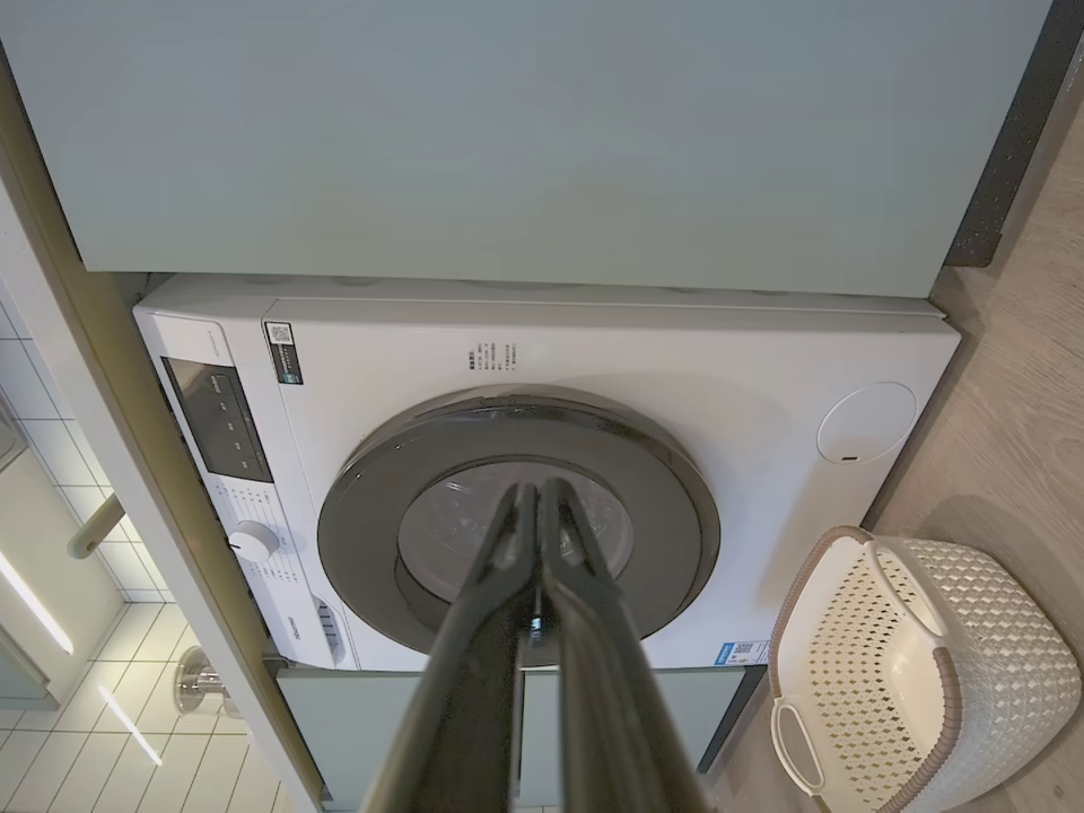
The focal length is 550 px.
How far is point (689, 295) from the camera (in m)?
0.543
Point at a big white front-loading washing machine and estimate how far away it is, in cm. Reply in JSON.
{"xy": [387, 396], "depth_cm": 56.4}
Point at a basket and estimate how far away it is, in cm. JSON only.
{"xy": [884, 622], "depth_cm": 65.8}
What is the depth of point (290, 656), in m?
0.821
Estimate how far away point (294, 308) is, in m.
0.522
